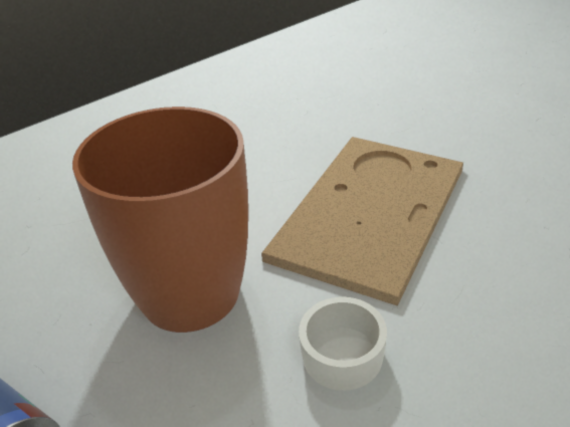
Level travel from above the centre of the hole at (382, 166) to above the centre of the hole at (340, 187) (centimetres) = 5
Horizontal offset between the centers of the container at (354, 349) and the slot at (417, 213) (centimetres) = 14
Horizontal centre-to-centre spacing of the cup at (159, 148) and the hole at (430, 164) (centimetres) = 24
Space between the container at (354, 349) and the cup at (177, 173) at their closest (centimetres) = 5
